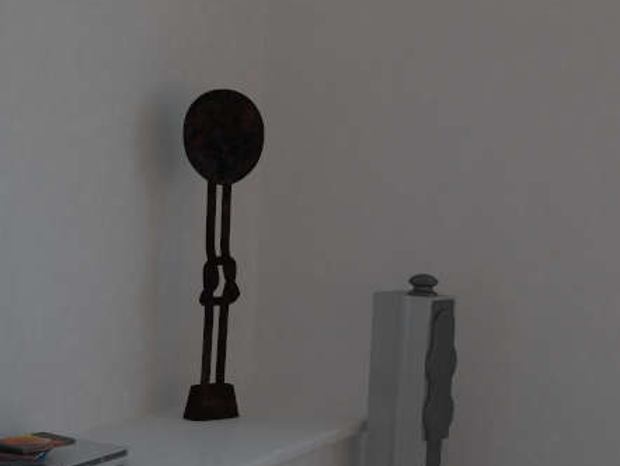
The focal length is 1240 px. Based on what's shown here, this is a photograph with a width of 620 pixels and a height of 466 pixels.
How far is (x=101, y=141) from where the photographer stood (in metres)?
3.99

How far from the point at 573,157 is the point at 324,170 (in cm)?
95

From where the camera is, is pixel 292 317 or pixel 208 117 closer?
pixel 208 117

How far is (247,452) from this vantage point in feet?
12.4

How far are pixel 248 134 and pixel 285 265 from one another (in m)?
0.78

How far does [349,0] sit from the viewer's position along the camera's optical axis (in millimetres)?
4774

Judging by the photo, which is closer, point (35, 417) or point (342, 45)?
point (35, 417)

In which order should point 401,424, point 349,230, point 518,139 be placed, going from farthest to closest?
point 349,230
point 518,139
point 401,424

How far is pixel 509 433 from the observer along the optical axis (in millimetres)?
4526

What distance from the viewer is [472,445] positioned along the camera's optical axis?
15.1 ft

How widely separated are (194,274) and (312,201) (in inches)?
23.4

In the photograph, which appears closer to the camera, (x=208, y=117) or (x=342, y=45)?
(x=208, y=117)

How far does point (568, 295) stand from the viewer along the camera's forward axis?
14.5ft

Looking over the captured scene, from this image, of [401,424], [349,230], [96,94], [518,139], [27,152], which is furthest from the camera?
[349,230]

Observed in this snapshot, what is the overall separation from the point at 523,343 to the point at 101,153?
65.2 inches

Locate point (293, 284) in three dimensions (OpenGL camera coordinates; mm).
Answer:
(-64, -203, -4901)

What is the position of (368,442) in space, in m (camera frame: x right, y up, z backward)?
(0.20, -0.73, -4.32)

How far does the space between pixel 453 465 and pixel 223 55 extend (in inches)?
68.7

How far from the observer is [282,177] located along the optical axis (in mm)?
4912

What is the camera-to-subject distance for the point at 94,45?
3934mm

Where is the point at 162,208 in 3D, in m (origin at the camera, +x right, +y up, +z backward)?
(-0.52, 0.08, -4.33)

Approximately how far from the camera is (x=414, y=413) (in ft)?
13.8

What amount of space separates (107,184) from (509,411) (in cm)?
168
